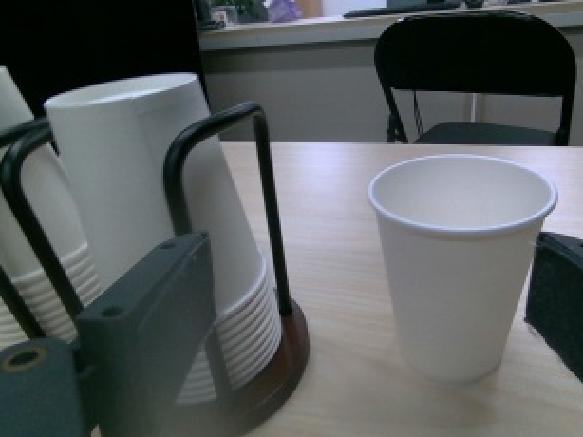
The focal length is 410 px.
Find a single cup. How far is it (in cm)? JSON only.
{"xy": [458, 265], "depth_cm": 15.4}
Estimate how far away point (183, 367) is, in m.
0.08
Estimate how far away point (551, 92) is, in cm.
85.1
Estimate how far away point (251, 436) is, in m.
0.18
